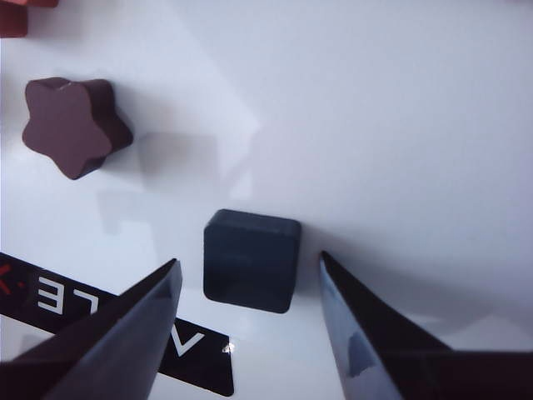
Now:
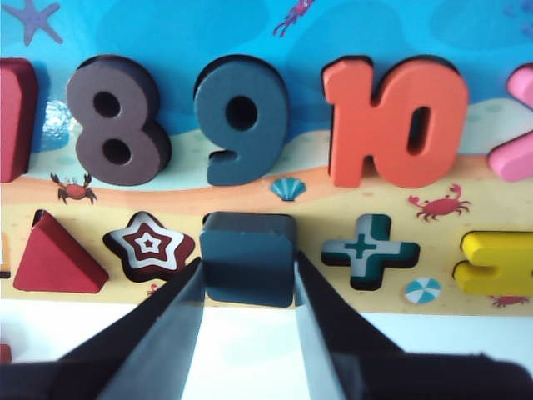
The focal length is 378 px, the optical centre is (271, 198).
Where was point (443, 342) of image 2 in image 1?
out of view
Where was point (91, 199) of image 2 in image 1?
out of view
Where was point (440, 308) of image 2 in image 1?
out of view
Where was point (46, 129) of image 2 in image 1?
out of view
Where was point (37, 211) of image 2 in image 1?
out of view
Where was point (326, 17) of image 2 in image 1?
out of view
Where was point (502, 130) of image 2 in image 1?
out of view
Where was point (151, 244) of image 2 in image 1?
out of view
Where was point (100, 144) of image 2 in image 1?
out of view
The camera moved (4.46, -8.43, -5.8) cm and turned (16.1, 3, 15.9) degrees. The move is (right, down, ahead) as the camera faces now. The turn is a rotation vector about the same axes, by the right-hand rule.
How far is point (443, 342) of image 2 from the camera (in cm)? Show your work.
Match in image 1: out of view, so can't triangulate
Depth by eye ≈ 16.3 cm
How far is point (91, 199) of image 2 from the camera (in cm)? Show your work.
Match in image 1: out of view, so can't triangulate
Depth by eye ≈ 13.6 cm
